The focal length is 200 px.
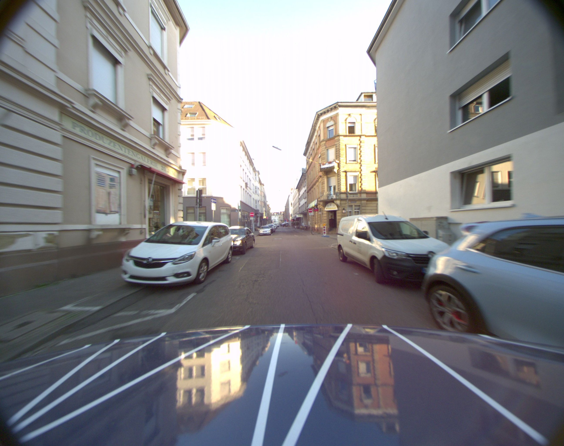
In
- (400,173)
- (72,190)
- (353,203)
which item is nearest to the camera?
(72,190)

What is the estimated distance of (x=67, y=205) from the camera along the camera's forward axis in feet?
18.1

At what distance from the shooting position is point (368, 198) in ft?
83.3

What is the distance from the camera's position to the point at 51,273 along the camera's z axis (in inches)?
191

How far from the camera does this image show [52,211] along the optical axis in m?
5.01

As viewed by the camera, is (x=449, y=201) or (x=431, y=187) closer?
(x=449, y=201)

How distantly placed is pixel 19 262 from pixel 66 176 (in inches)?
96.9

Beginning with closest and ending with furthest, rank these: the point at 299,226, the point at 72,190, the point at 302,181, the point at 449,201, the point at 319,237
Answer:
the point at 72,190, the point at 449,201, the point at 319,237, the point at 302,181, the point at 299,226

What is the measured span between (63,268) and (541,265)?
8733 millimetres

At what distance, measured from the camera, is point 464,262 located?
2.47 metres

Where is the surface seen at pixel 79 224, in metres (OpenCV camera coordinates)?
(-6.02, -0.02, 5.87)

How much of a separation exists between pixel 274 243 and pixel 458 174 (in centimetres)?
1174

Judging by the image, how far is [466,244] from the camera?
2580 millimetres

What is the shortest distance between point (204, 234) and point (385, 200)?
9.51 metres

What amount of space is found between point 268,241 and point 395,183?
35.6ft

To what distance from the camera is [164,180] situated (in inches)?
401

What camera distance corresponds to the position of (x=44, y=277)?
15.4 ft

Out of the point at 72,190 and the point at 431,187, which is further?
the point at 431,187

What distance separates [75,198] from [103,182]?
1.20 metres

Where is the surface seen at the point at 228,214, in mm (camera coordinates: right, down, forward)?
(-7490, -1404, 27076)

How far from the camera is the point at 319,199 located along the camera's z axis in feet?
96.8

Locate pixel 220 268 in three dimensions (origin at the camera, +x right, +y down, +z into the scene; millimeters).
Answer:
(-2428, 1682, 7655)

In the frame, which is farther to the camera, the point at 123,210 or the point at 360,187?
the point at 360,187
